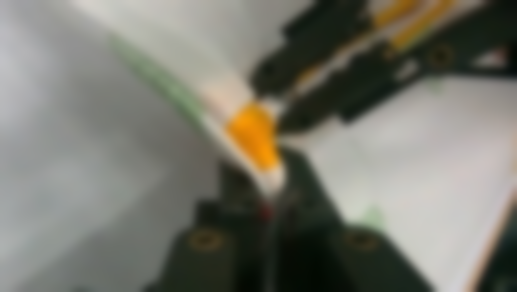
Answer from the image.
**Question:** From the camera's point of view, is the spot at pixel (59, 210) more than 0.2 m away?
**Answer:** no

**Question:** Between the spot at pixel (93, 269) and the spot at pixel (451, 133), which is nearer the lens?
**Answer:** the spot at pixel (93, 269)

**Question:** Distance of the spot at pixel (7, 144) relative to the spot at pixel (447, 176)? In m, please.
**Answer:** 0.175 m

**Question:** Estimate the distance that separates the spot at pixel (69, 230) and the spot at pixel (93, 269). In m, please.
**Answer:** 0.014 m

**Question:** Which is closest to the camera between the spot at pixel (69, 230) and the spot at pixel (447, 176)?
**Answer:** the spot at pixel (69, 230)

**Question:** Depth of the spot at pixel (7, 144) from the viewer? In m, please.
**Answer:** 0.112 m

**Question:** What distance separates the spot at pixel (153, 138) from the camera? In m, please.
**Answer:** 0.132 m

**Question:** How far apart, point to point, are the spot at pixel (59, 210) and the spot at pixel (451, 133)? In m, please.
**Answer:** 0.175 m

